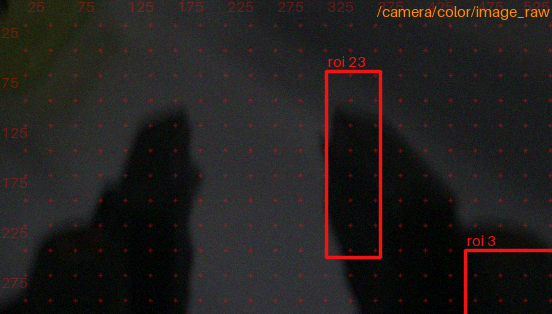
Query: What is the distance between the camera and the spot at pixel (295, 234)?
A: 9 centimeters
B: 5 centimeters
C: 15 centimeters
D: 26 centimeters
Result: D: 26 centimeters
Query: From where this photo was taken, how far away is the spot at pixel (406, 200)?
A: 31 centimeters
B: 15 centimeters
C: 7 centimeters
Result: C: 7 centimeters
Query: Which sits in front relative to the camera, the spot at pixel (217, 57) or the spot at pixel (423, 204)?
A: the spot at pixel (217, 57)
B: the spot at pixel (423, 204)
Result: B: the spot at pixel (423, 204)
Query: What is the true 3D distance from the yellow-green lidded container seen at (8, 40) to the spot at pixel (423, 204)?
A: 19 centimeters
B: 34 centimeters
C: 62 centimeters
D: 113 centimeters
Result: B: 34 centimeters
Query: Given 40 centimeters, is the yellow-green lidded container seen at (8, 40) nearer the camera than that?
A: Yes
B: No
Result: A: Yes
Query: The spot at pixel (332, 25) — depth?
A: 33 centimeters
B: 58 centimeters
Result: A: 33 centimeters
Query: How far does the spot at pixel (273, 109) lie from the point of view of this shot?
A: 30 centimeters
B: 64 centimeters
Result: A: 30 centimeters
